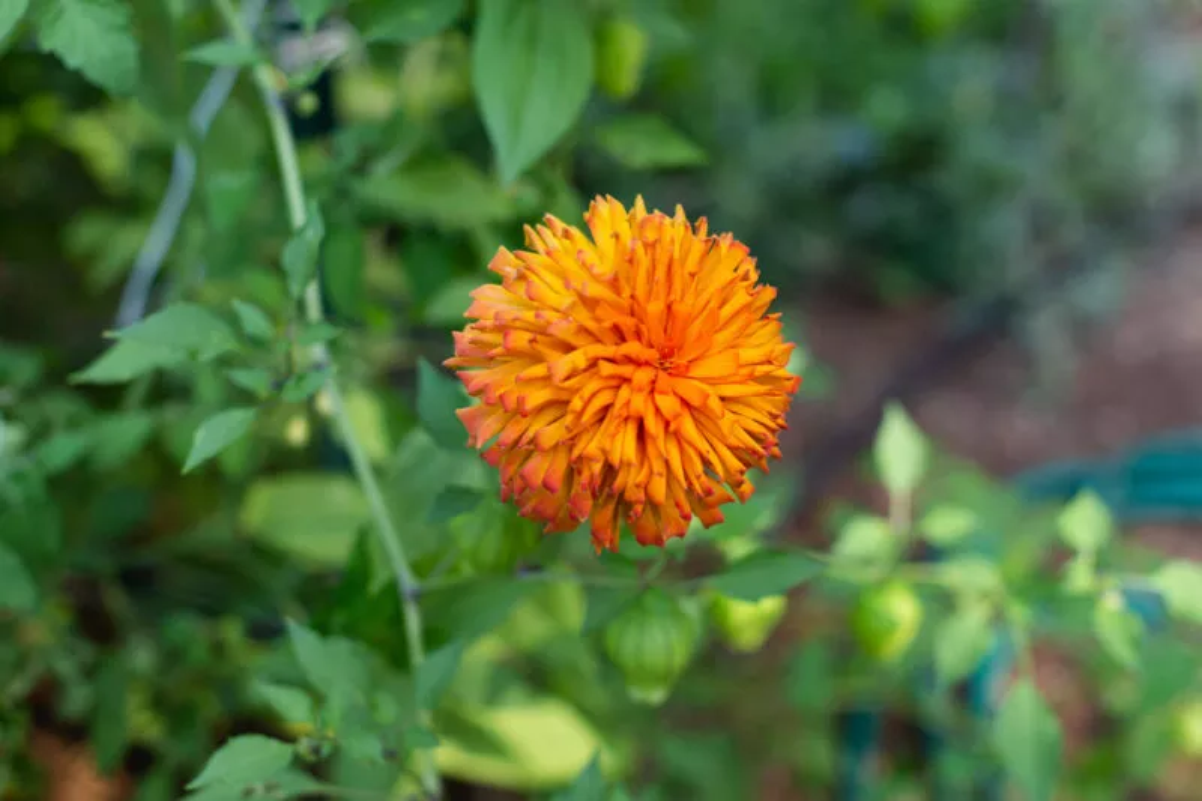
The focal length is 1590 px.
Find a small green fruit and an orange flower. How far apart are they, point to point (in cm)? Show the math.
Small green fruit: pixel (652, 643), depth ≈ 36.6 cm
Orange flower: pixel (624, 374), depth ≈ 32.1 cm
Difference across the image ≈ 6.2 cm
Depth difference = 36.6 - 32.1 = 4.5 cm
Distance = √(difference across the image² + depth difference²) = √(6.2² + 4.5²) = 7.7 cm
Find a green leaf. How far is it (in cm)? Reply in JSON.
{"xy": [437, 194], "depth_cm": 45.2}
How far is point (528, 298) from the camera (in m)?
0.320
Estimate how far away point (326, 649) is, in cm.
36.8
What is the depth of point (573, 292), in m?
0.319
